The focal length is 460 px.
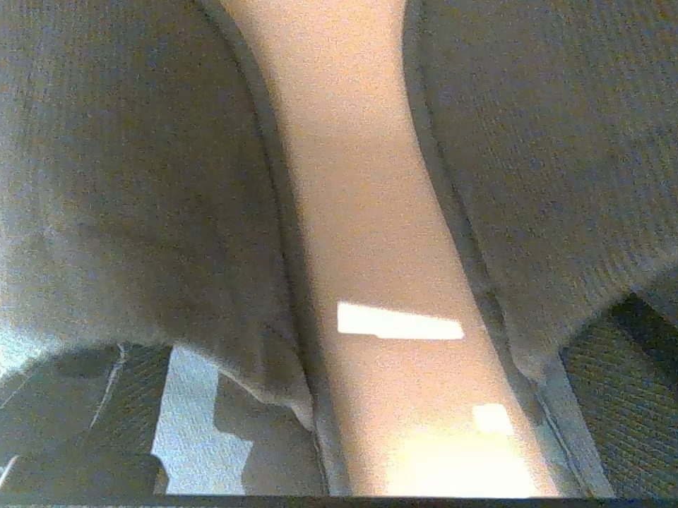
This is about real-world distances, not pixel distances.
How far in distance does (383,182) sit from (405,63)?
37mm

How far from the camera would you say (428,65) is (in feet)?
0.45

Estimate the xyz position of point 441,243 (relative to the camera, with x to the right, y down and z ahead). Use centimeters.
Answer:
(3.1, -0.3, 14.0)

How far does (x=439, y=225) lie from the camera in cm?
14.1

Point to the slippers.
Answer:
[106, 176]

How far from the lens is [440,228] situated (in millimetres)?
141

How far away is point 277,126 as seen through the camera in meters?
0.15

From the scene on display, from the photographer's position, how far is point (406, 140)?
0.14 metres

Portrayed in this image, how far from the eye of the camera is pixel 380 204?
143mm

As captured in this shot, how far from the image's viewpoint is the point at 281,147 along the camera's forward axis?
149 millimetres

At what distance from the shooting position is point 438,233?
0.14m

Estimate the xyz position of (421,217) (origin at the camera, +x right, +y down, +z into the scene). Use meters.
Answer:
(0.026, -0.011, 0.142)

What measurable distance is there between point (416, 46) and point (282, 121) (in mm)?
47
